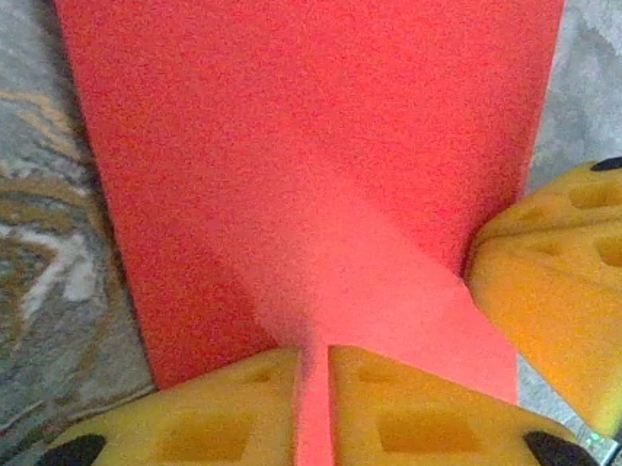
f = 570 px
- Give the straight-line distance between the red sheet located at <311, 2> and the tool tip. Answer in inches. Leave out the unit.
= 2.3
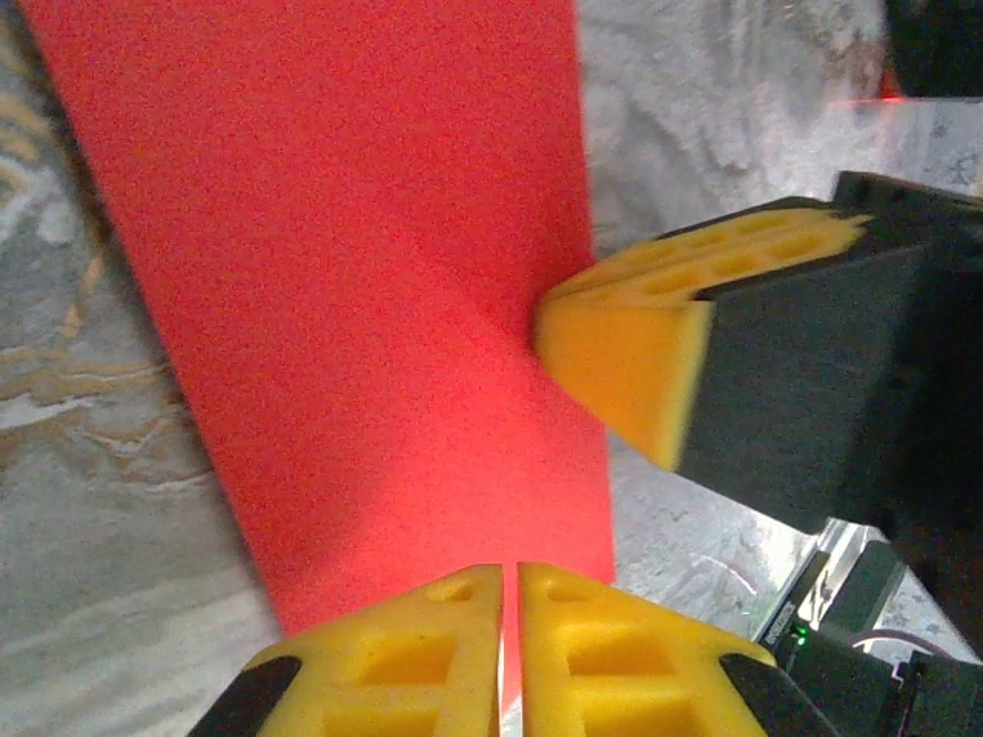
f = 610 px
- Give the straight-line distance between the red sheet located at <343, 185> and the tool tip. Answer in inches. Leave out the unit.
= 2.7
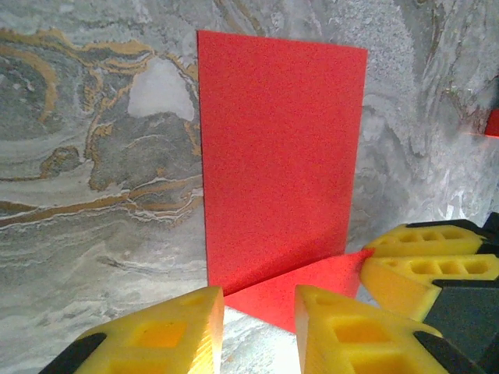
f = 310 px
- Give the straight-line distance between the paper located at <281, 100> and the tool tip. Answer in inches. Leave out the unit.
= 3.1
